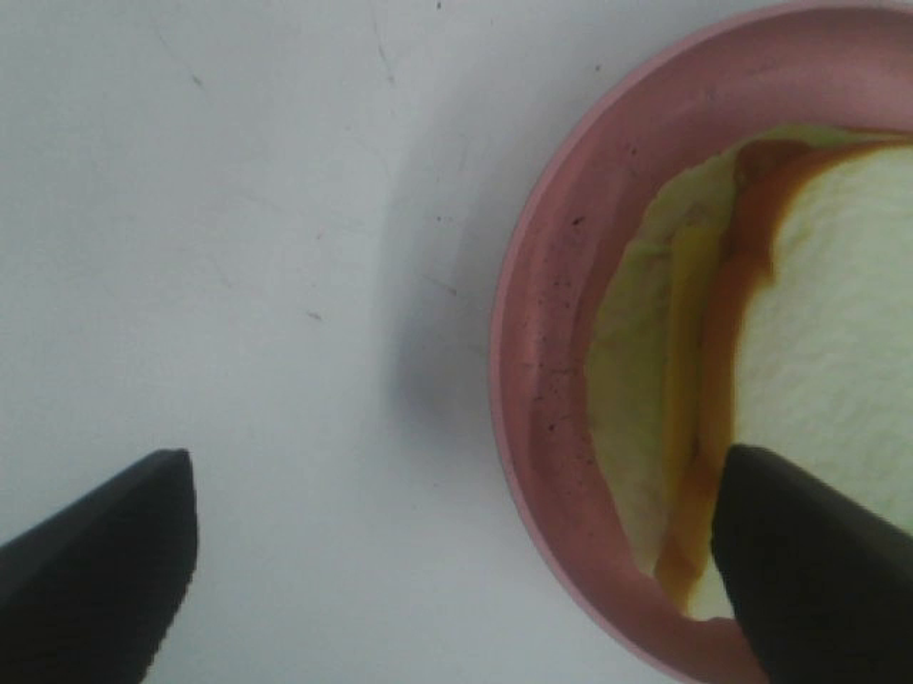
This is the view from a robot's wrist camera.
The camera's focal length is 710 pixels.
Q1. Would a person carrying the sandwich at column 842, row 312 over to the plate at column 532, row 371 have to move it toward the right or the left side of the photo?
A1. left

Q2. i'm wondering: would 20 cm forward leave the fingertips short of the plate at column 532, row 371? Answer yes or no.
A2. no

